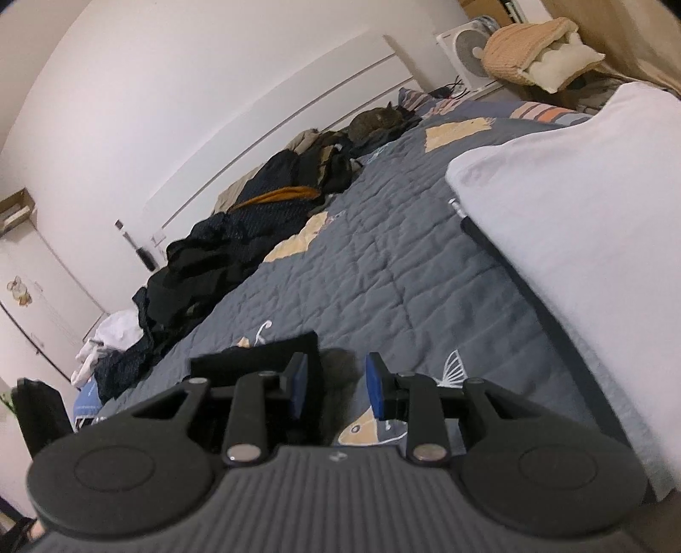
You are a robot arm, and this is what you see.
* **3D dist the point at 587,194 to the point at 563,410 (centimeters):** 14.6
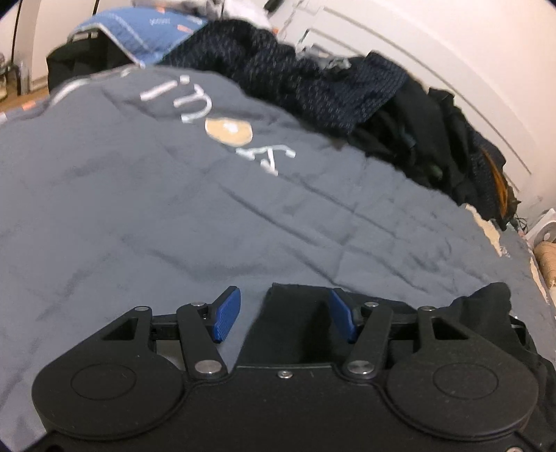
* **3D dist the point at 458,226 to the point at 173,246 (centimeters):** 50.7
